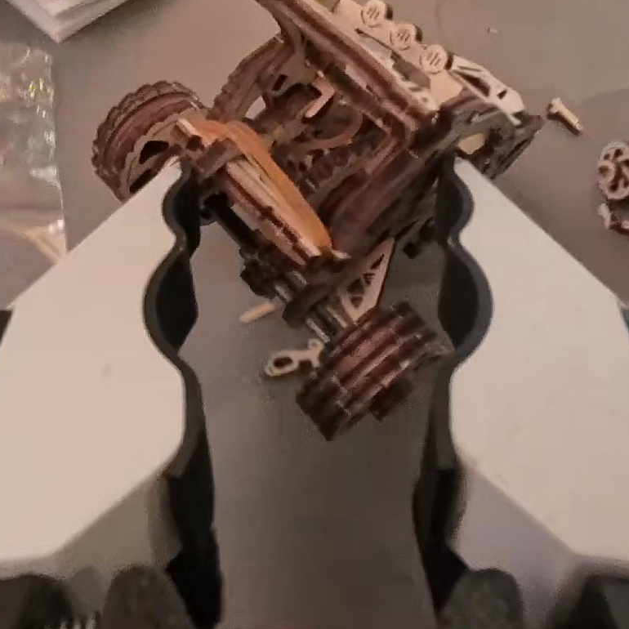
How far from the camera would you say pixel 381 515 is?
0.190 metres

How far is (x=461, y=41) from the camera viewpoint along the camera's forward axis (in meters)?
0.262

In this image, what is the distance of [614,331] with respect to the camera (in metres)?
0.088

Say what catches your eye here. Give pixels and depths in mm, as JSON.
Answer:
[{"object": "wooden model", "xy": [299, 162], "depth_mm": 137}]

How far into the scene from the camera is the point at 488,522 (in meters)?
0.071

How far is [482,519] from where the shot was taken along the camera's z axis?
0.234ft

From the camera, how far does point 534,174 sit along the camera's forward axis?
0.799ft

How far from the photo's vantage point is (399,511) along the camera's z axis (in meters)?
0.192
